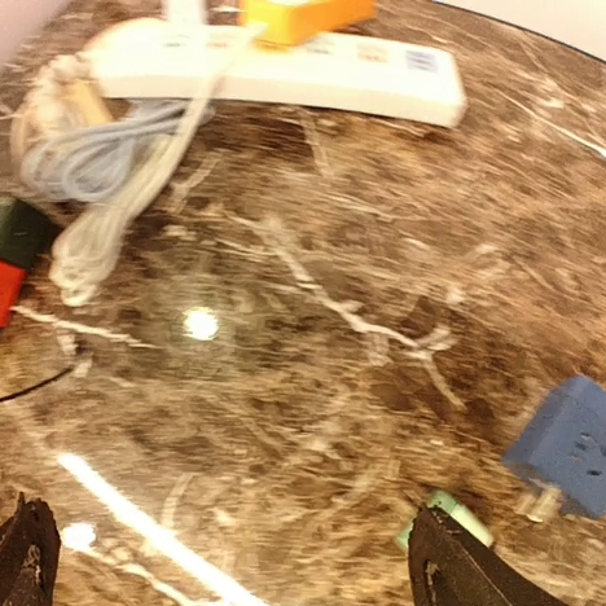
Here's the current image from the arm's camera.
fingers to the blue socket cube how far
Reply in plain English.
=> Approximately 19.8 centimetres.
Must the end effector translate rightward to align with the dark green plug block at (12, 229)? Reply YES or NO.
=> NO
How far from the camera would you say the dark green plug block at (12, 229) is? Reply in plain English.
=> 35.4 centimetres.
